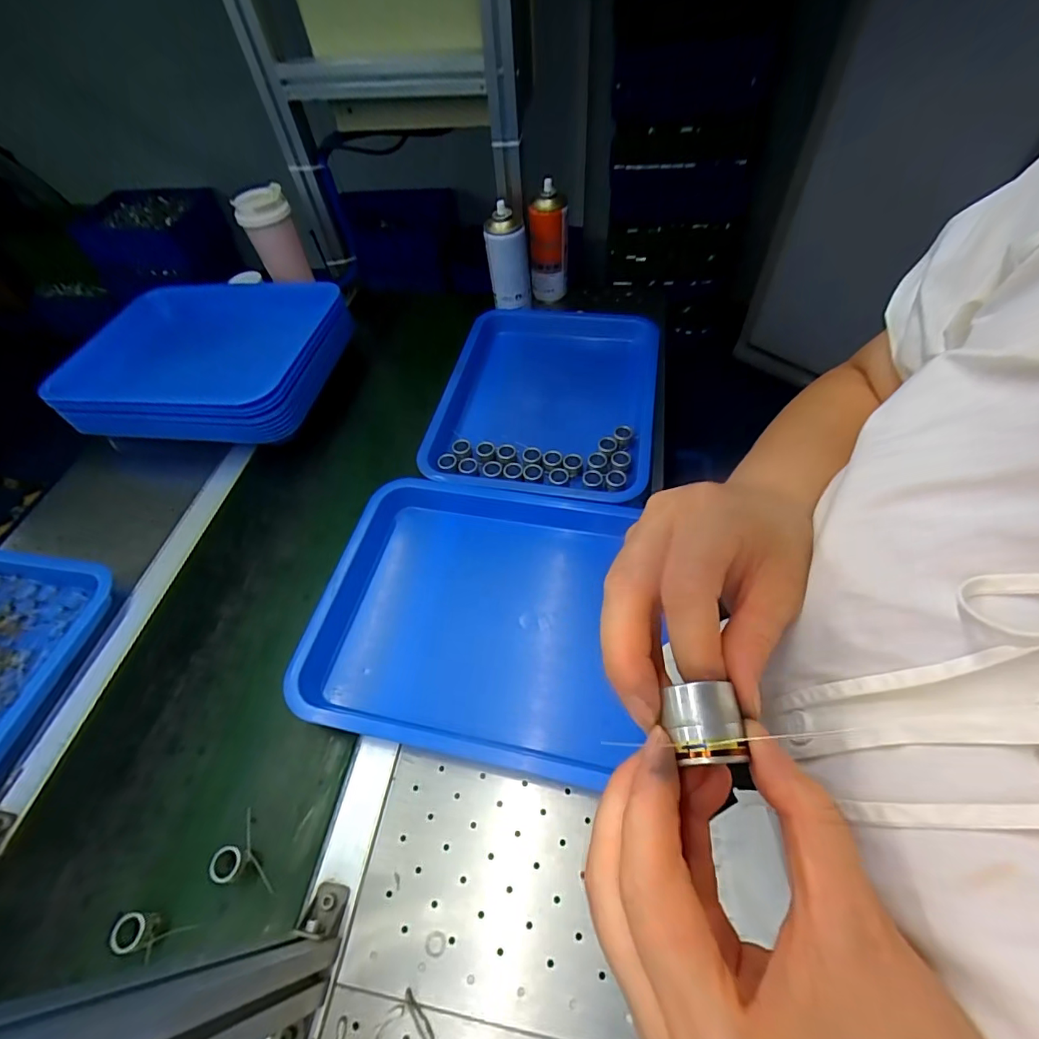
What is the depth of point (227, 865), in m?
0.416
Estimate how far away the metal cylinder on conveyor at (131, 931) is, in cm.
40.6
